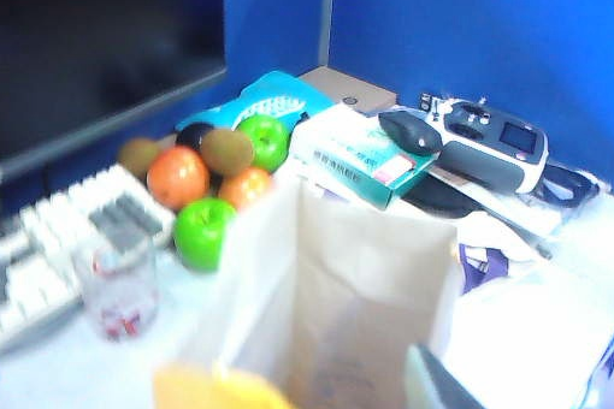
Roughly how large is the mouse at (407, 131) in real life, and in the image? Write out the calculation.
True size ≈ 8.9 cm
Endpoints: (378, 115), (440, 150)
Apparent size = √((440 - 378)² + (150 - 115)²) = 71 px
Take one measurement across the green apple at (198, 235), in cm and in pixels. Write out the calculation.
True size ≈ 8.2 cm
Endpoints: (189, 266), (211, 198)
Apparent size = √((211 - 189)² + (266 - 198)²) = 71 px
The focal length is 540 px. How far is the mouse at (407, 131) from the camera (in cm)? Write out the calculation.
Depth = focal length × true size / apparent size = 540 × 8.9 / 71 = 67.7 cm
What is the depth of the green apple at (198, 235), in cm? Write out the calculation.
Depth = focal length × true size / apparent size = 540 × 8.2 / 71 = 62.4 cm
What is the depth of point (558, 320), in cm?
57.9
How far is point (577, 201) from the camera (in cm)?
71.2
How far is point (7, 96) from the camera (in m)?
0.499
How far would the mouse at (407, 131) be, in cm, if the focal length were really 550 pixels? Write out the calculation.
Depth = focal length × true size / apparent size = 550 × 8.9 / 71 = 68.9 cm
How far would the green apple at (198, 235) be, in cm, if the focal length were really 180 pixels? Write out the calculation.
Depth = focal length × true size / apparent size = 180 × 8.2 / 71 = 20.8 cm
